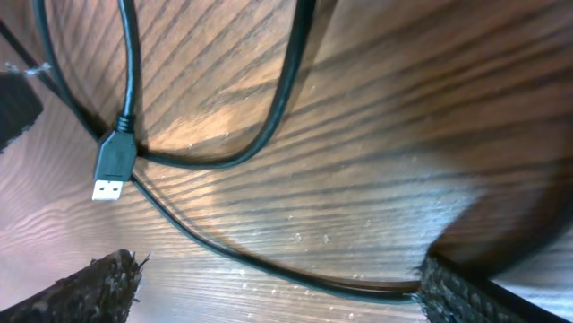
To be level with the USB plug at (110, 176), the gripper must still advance 5 centimeters.
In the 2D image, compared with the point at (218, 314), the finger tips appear higher.
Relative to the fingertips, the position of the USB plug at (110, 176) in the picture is higher.
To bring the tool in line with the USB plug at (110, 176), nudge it left.
